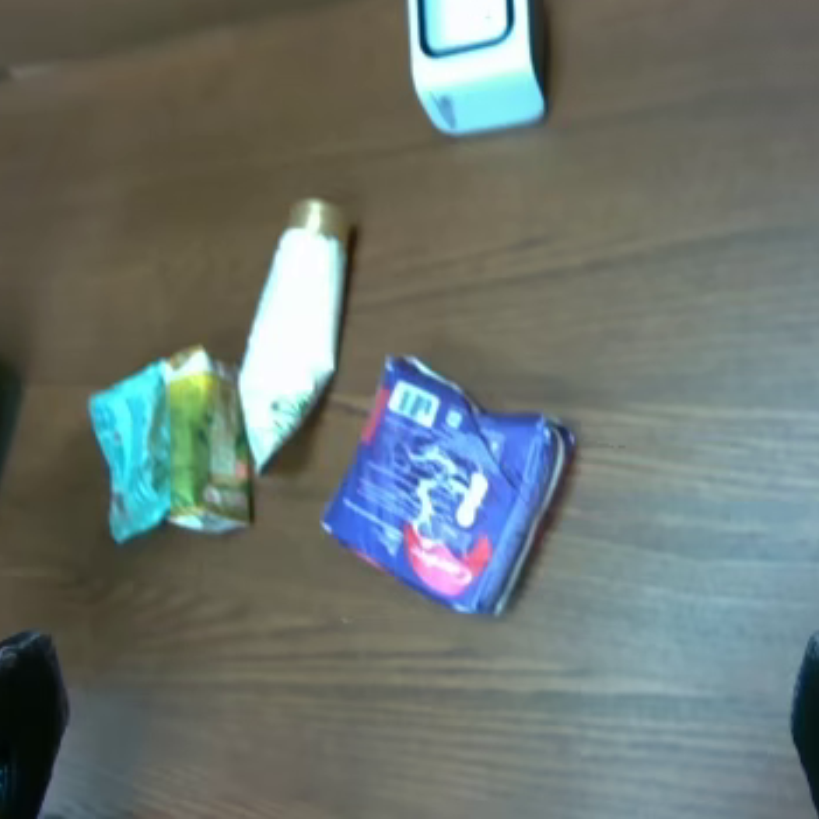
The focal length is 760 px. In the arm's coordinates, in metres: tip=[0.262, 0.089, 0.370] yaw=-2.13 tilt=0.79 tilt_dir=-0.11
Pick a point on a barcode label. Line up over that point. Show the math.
Barcode label: pixel (414, 402)
Spot straight below the gripper: (695, 618)
Offset right in the image: about -0.153 m
Offset up in the image: about 0.131 m
Image right, in the arm's axes = (cos(yaw), sin(yaw)) = (cos(-2.13), sin(-2.13)) = (-0.531, -0.848)
Image up, in the arm's axes = (-sin(yaw), cos(yaw)) = (0.848, -0.531)
Move = offset right * image right + offset up * image up = -0.153 * (-0.531, -0.848) + 0.131 * (0.848, -0.531) = (0.192, 0.060) m
Target = tip + move = (0.262, 0.089) + (0.192, 0.060) = (0.454, 0.149) m
Length of the move = sqrt(0.192^2 + 0.060^2) = 0.201 m
Lined up to begin with (within 0.02 m)? 0.201 >= 0.02, so no
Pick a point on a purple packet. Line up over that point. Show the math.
Purple packet: pixel (439, 505)
Spot straight below the gripper: (695, 618)
Offset right in the image: about -0.133 m
Offset up in the image: about 0.065 m
Image right, in the arm's axes = (cos(yaw), sin(yaw)) = (cos(-2.13), sin(-2.13)) = (-0.531, -0.848)
Image up, in the arm's axes = (-sin(yaw), cos(yaw)) = (0.848, -0.531)
Move = offset right * image right + offset up * image up = -0.133 * (-0.531, -0.848) + 0.065 * (0.848, -0.531) = (0.126, 0.078) m
Target = tip + move = (0.262, 0.089) + (0.126, 0.078) = (0.388, 0.167) m
Length of the move = sqrt(0.126^2 + 0.078^2) = 0.148 m
Lined up to begin with (within 0.02 m)? 0.148 >= 0.02, so no
